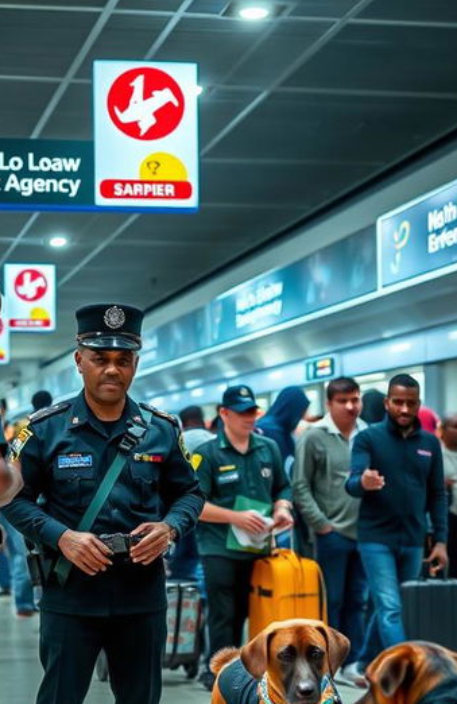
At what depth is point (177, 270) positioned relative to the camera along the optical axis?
76.9 feet

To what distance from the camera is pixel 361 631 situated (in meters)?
9.72

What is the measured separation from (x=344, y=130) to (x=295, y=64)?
227 cm

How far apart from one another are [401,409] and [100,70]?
3421 millimetres

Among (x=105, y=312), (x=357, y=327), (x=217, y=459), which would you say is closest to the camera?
(x=105, y=312)

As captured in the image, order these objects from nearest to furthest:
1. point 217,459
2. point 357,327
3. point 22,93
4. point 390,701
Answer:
point 390,701
point 217,459
point 22,93
point 357,327

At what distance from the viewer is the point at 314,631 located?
168 inches

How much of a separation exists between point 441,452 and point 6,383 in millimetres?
38785

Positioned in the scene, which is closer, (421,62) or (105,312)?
(105,312)

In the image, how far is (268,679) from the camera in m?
4.31

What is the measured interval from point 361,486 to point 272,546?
65 cm

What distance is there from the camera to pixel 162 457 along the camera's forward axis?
18.4 ft

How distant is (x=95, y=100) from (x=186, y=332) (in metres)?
13.7

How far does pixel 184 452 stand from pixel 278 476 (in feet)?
9.63

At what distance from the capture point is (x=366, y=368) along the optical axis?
56.7 ft

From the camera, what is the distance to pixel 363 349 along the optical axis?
17394 mm

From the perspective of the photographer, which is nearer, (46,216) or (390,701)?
(390,701)

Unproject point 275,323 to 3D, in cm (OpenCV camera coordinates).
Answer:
(58, -36, 1888)

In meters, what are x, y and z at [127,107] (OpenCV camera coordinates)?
(-0.69, -1.66, 10.42)

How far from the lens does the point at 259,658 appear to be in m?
4.29

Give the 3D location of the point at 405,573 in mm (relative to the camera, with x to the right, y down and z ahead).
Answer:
(1041, 1307, 8928)

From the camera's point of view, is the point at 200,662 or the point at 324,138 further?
the point at 324,138

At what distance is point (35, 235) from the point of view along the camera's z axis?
1974 cm
